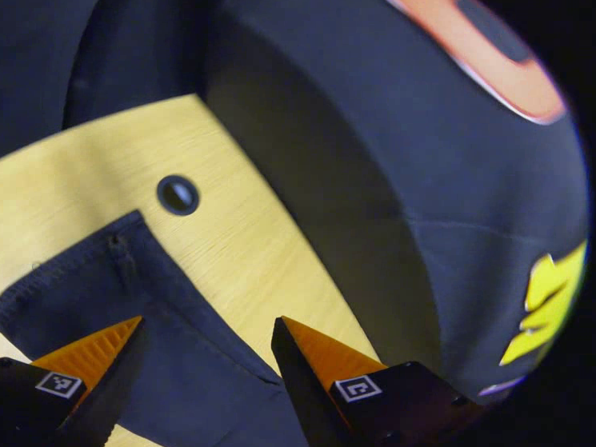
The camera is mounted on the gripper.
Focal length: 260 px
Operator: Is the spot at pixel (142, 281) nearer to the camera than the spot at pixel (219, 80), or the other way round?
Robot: The spot at pixel (142, 281)
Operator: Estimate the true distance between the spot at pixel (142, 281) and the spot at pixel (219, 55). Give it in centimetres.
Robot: Approximately 35.8 cm
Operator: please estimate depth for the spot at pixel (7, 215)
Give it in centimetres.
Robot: Approximately 13.3 cm
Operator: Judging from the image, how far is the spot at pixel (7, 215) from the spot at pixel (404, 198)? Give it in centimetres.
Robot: Approximately 44.8 cm
